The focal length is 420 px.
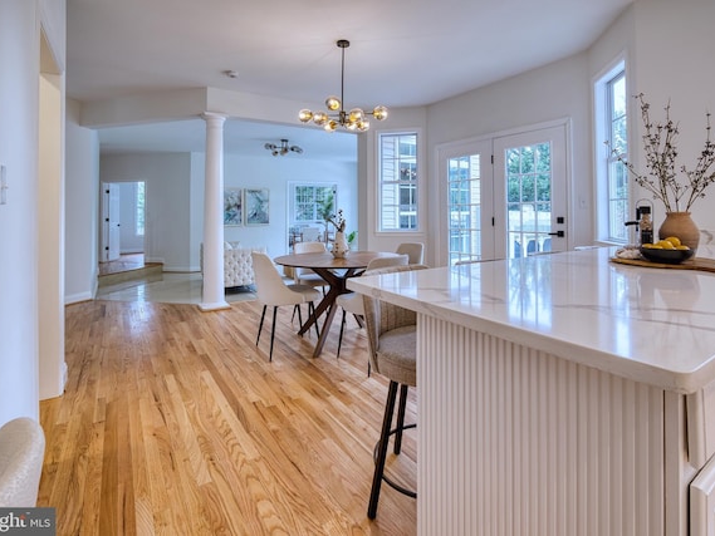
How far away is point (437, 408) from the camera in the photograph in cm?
107

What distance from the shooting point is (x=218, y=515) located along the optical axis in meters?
1.57

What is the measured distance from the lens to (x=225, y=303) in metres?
5.43

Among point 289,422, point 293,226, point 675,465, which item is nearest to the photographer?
point 675,465

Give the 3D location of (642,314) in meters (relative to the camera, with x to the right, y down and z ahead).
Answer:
(0.53, 0.09, 0.78)

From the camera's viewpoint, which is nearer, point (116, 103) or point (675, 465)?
point (675, 465)

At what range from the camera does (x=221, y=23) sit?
11.0ft

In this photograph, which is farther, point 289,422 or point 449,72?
point 449,72

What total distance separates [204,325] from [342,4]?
329 cm

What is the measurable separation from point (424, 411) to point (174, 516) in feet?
3.58

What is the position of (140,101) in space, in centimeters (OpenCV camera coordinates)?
(-265, -205, 528)

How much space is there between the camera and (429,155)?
5.59m

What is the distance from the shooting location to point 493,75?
14.7 ft

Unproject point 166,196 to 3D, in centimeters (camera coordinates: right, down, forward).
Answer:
(-412, -155, 930)

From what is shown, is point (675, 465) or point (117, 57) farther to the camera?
point (117, 57)

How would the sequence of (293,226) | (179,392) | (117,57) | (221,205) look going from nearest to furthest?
(179,392) < (117,57) < (221,205) < (293,226)

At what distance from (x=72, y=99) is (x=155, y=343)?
359cm

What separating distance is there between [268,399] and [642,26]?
3.50 meters

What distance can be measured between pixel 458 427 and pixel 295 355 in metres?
2.61

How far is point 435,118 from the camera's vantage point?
5486 mm

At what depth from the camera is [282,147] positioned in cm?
764

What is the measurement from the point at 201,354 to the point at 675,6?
4180 millimetres

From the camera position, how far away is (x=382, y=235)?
19.1 ft
